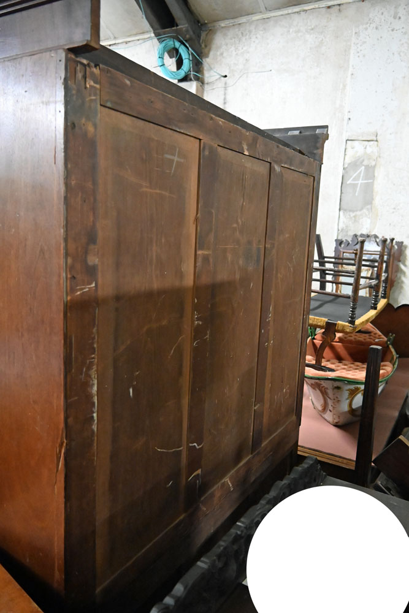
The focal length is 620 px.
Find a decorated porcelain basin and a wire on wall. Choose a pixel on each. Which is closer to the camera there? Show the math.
Decorated porcelain basin: at (346, 374), depth ≈ 280.3 cm
Wire on wall: at (181, 53), depth ≈ 470.2 cm
Compare the depths: 280.3 < 470.2
Answer: decorated porcelain basin
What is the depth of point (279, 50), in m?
4.530
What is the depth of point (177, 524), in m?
1.420
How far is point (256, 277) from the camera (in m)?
1.597
